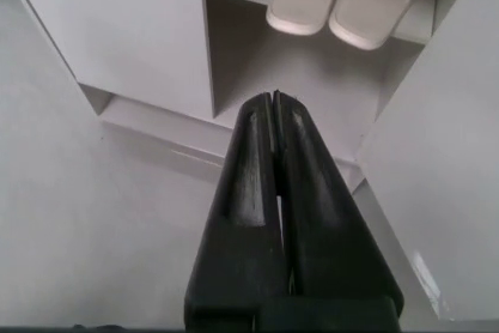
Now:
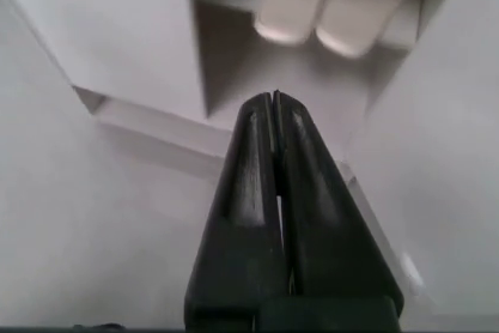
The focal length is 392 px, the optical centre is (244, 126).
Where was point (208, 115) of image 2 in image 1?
[216, 114]
